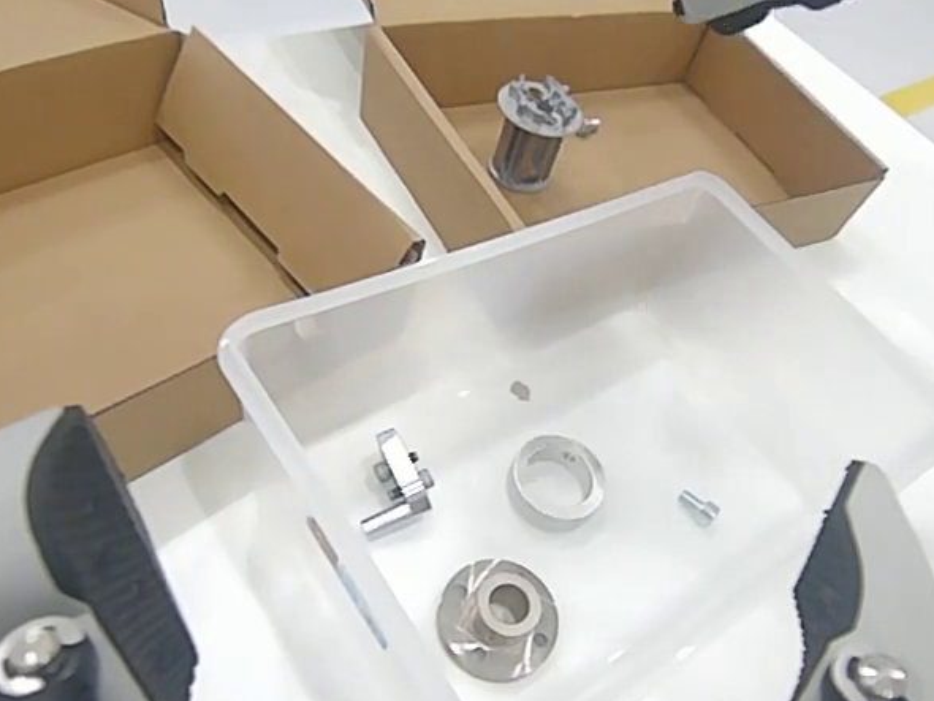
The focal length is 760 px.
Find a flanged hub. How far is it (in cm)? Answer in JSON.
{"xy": [504, 619], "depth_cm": 35.5}
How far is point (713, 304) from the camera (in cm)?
45.1
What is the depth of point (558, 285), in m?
0.415
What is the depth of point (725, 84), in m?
0.616
